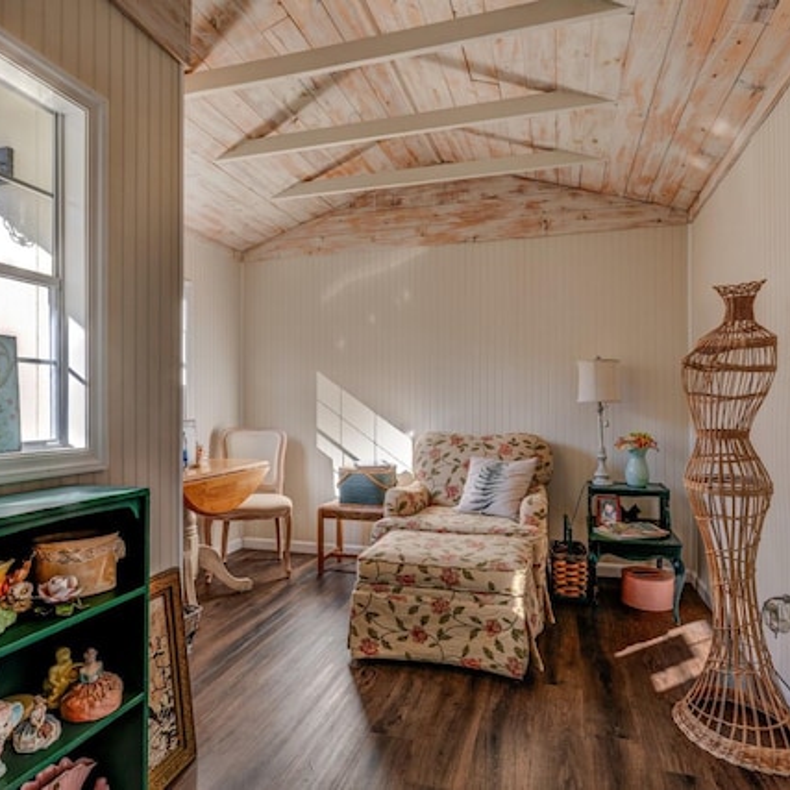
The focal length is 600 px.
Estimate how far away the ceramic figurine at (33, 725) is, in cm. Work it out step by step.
Edges: (36, 695), (35, 752)
Physical span ≈ 13.4 cm
Span in the image = √((36 - 35)² + (752 - 695)²) = 57 px
Distance = focal length · physical span / span in the image = 600 · 13.4 / 57 = 141.1 cm
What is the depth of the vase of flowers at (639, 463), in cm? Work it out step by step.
Edges: (636, 431), (636, 488)
Physical span ≈ 33.6 cm
Span in the image = 488 - 431 = 57 px
Distance = focal length · physical span / span in the image = 600 · 33.6 / 57 = 353.7 cm
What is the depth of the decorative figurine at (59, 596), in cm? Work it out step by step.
Edges: (36, 590), (81, 590)
Physical span ≈ 10.9 cm
Span in the image = 81 - 36 = 45 px
Distance = focal length · physical span / span in the image = 600 · 10.9 / 45 = 145.3 cm
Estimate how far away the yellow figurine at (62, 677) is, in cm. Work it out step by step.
Edges: (71, 650), (49, 706)
Physical span ≈ 15.5 cm
Span in the image = √((71 - 49)² + (706 - 650)²) = 60 px
Distance = focal length · physical span / span in the image = 600 · 15.5 / 60 = 155.0 cm
